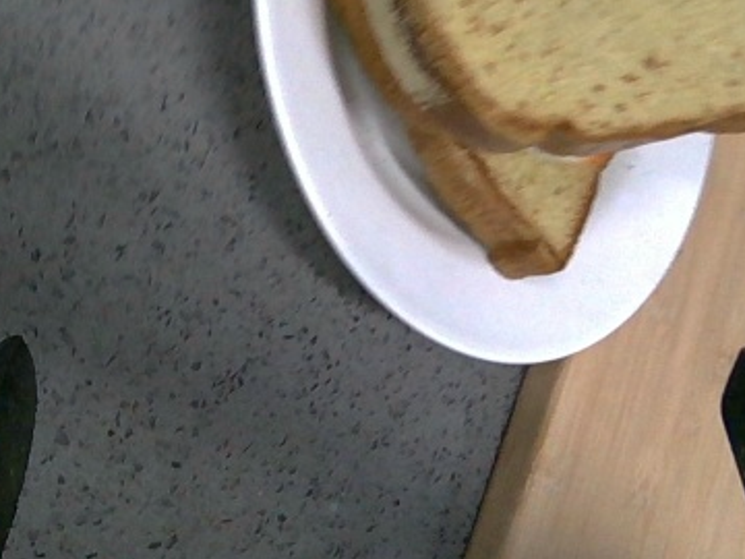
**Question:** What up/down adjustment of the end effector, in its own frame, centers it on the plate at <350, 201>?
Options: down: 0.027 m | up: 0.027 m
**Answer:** down: 0.027 m

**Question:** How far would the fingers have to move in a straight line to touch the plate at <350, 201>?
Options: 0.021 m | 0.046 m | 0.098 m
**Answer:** 0.098 m

